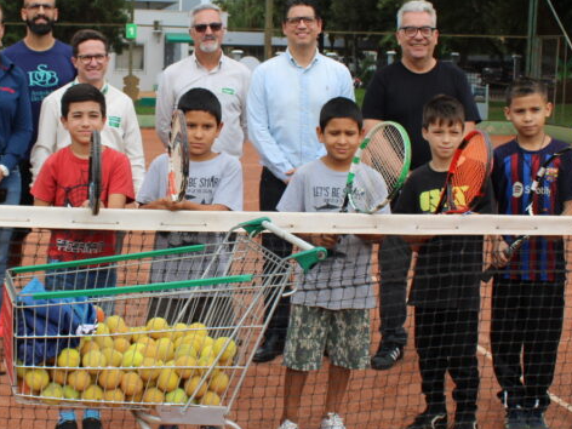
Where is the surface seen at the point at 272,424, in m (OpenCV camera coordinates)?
(-0.07, 0.98, 4.94)

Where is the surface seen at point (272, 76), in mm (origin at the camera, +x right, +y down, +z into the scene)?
(-78, -752, 5730)

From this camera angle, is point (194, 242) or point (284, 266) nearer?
point (284, 266)

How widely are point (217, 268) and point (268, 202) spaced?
1.79 m

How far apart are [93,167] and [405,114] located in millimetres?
2579

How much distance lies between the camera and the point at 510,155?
505 centimetres

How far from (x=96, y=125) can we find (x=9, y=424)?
147cm

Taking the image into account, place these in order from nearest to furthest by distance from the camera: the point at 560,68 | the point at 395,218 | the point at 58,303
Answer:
the point at 58,303 < the point at 395,218 < the point at 560,68

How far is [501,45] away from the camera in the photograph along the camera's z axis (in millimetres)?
24190

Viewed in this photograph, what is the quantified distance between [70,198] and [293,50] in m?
1.63

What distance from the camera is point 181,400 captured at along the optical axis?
345 centimetres

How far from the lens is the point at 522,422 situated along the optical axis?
5017 mm

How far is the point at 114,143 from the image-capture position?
5.51 meters

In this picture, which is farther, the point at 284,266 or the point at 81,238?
the point at 81,238

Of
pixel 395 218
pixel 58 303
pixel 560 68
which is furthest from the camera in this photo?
pixel 560 68

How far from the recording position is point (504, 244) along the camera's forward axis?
4709 millimetres

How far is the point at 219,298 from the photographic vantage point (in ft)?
11.6

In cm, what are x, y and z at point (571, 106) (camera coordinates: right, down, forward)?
(672, -258, 2549)

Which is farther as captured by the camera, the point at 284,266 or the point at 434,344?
the point at 434,344

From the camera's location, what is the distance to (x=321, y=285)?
15.1 ft

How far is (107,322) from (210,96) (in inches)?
57.7

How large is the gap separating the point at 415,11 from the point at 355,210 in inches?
65.0

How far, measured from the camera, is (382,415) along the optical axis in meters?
5.21
